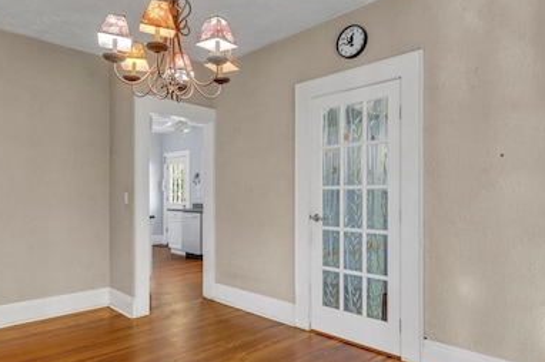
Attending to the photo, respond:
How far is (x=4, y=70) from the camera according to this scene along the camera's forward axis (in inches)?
131

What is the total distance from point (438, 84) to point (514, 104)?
1.54ft

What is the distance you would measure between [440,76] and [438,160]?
1.82ft

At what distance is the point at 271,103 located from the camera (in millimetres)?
3670

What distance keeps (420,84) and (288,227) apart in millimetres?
1565

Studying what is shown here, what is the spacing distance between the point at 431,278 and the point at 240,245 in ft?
6.19

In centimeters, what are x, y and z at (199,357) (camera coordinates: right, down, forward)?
(-53, 126, 268)

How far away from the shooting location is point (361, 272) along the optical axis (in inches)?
117

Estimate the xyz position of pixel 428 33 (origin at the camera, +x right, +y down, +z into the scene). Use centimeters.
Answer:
(104, -98, 270)

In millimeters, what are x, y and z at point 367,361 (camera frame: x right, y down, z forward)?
(657, 1263, 2663)

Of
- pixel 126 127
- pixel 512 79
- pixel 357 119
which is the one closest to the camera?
pixel 512 79

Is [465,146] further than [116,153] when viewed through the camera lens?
No

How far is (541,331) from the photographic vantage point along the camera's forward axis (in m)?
2.19

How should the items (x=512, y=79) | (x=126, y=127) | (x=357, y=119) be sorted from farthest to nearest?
1. (x=126, y=127)
2. (x=357, y=119)
3. (x=512, y=79)

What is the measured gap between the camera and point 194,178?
26.3 ft

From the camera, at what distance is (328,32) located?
3.26 metres

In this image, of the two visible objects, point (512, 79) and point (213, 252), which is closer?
point (512, 79)

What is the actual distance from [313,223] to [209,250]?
56.3 inches

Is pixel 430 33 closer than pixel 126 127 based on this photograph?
Yes

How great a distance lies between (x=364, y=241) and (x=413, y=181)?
591 millimetres

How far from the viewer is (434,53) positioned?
105 inches

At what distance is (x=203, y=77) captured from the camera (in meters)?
4.29

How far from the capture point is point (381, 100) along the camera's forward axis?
9.59 ft
